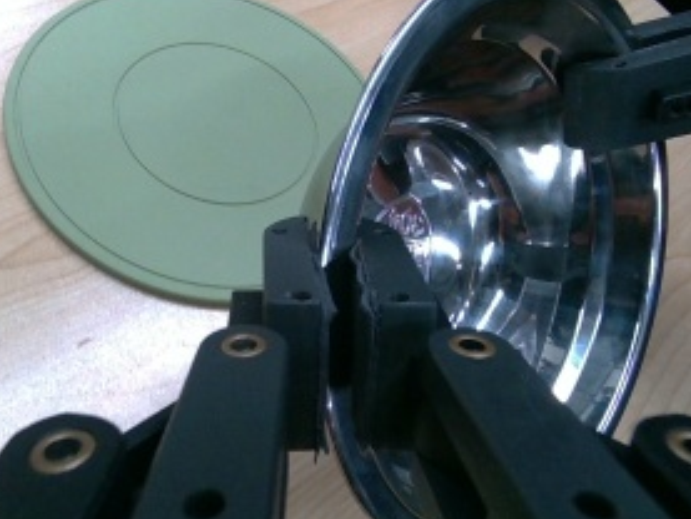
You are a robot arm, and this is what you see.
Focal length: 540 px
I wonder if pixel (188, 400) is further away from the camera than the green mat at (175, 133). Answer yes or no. No
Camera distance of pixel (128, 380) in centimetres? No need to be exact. It's roughly 16 centimetres from the lens.
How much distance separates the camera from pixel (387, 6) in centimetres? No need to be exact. It's roughly 31 centimetres from the lens.
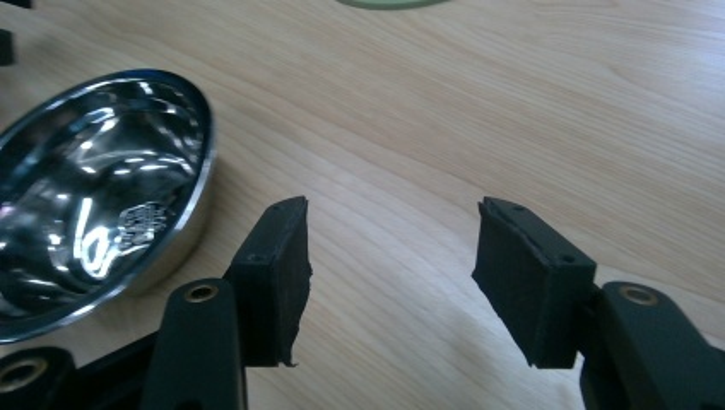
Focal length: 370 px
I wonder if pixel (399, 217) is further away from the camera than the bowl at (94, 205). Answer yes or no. No
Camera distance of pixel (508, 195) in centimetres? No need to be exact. It's roughly 17 centimetres from the lens.
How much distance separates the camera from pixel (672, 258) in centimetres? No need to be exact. It's roughly 14 centimetres from the lens.
